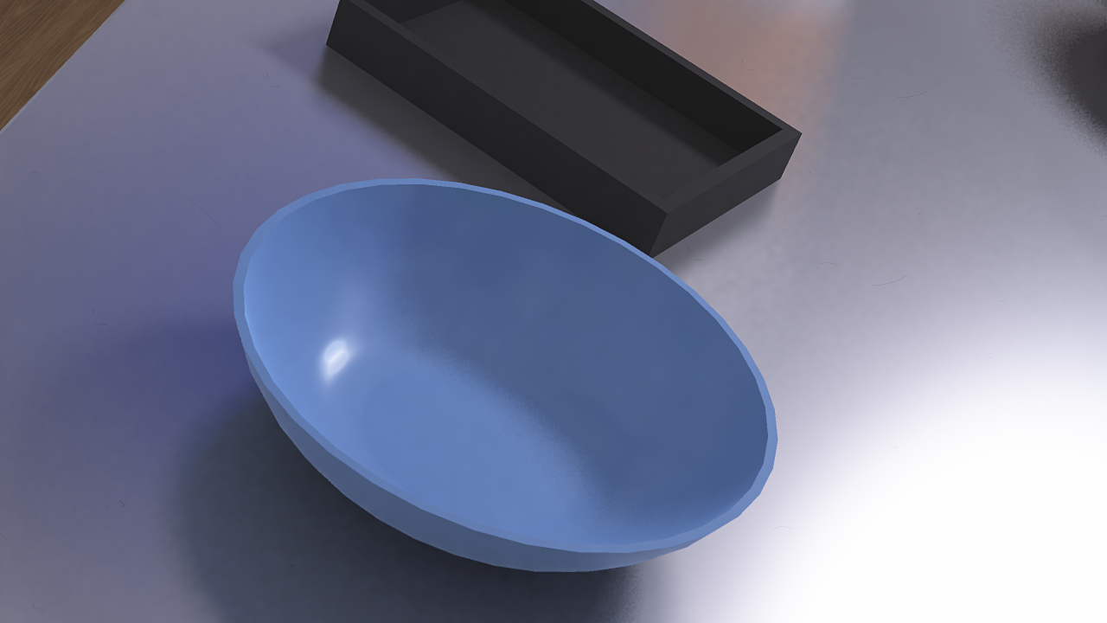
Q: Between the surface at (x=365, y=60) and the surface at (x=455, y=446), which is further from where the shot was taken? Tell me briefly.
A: The surface at (x=365, y=60), it's more distant.
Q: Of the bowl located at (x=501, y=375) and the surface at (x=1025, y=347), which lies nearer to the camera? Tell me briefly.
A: The bowl located at (x=501, y=375) is nearer the lens.
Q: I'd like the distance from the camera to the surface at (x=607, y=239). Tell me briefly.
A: 64.3 centimetres.
